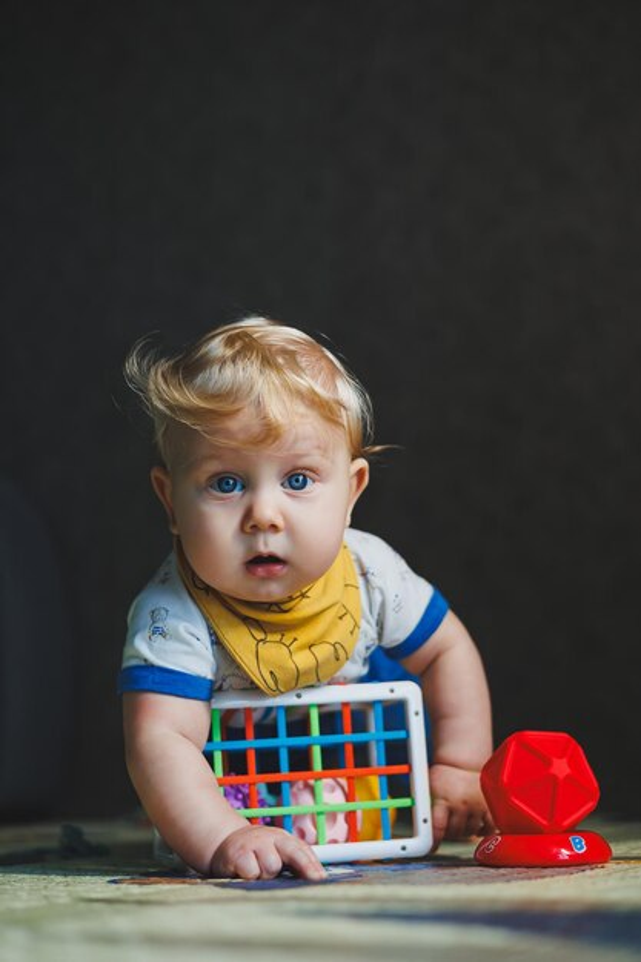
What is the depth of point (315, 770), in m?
1.64
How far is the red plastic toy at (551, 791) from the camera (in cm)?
155.4
